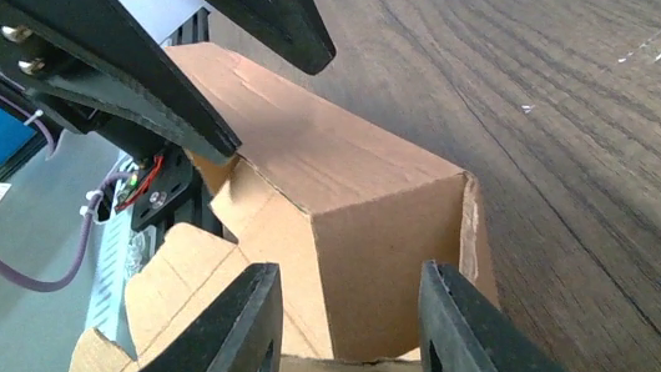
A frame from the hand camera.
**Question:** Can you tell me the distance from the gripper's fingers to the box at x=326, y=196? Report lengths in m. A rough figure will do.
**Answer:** 0.03

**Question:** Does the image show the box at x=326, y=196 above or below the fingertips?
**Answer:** above

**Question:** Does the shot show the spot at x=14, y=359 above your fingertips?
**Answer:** no

